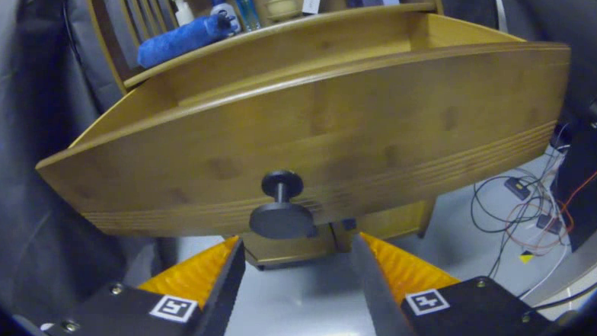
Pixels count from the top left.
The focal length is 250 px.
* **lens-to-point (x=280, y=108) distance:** 12.3 centimeters
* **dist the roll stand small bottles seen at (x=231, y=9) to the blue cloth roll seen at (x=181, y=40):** 24.5 centimeters
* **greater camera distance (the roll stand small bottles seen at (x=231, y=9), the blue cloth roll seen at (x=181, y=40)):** the roll stand small bottles
